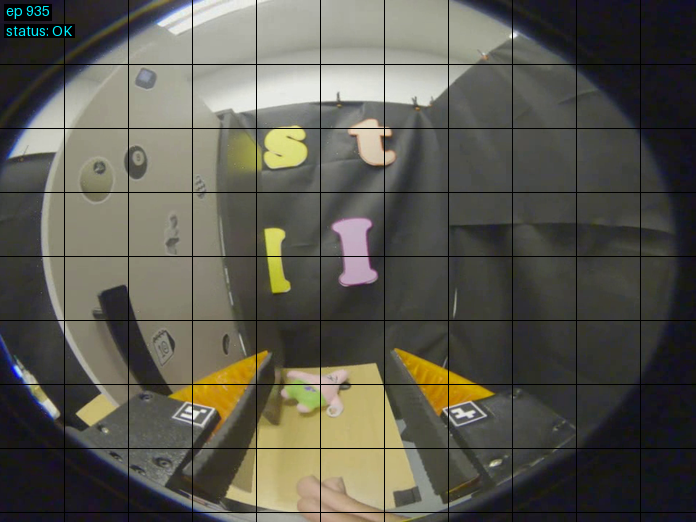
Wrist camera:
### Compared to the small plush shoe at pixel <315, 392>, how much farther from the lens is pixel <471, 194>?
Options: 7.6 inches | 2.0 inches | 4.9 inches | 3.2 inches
7.6 inches

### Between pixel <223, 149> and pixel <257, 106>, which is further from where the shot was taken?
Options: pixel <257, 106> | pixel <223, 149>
pixel <257, 106>

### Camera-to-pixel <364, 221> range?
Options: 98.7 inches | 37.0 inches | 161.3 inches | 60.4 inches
37.0 inches

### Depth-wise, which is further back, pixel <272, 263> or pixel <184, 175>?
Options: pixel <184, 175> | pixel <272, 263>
pixel <272, 263>

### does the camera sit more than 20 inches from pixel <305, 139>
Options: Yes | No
Yes

